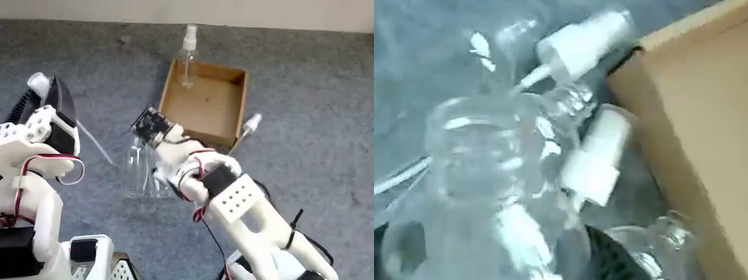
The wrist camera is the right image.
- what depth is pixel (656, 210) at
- 23.4 cm.
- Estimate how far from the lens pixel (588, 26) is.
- 22.3 cm.
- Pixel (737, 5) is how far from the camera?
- 21.4 cm.
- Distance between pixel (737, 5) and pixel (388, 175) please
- 16.0 cm.
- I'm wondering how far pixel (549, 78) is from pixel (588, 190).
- 5.7 cm.
